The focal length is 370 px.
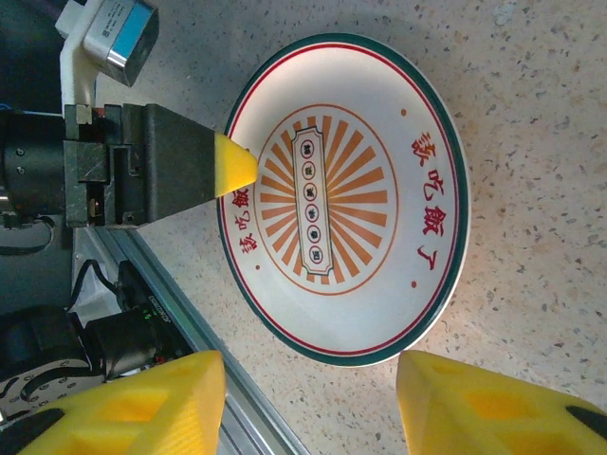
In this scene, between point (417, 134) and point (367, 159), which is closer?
point (417, 134)

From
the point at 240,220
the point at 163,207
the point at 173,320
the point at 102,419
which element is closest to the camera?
the point at 102,419

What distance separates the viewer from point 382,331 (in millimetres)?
189

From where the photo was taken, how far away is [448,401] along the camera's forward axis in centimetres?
6.5

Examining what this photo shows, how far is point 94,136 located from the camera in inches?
6.98

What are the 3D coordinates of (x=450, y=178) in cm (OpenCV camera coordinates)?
(6.0, -2.2, 15.3)

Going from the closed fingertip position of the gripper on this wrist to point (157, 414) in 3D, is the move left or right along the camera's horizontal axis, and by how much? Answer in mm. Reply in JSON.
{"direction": "left", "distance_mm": 26}

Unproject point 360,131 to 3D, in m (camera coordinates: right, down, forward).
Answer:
(0.029, -0.051, 0.191)

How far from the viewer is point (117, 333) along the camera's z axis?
1.197 ft

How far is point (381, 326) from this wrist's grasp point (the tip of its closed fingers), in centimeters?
10.5

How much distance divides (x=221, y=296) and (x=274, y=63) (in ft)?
0.63

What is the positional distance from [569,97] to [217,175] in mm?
160

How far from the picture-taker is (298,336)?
23.2 centimetres

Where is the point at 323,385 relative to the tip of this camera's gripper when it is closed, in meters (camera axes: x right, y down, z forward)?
(0.011, 0.067, 0.150)

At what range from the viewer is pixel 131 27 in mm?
190

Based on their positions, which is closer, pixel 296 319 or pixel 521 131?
pixel 521 131

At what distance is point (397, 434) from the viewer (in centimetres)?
20.7

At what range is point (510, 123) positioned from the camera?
149 mm

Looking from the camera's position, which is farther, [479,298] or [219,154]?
[219,154]

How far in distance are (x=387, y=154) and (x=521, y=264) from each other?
77 mm

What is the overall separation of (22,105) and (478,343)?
0.58 metres

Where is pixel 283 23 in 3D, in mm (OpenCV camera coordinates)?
(-14, -129, 229)

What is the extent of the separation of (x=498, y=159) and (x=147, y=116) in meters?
0.16

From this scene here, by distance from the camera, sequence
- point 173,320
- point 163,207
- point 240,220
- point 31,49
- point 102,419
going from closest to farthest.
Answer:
point 102,419 → point 163,207 → point 240,220 → point 173,320 → point 31,49

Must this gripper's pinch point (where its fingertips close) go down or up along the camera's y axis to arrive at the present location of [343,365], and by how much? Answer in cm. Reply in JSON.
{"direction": "down", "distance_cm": 3.9}

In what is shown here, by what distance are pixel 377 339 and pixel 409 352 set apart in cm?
10.7

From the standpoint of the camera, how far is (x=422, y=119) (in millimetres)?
160
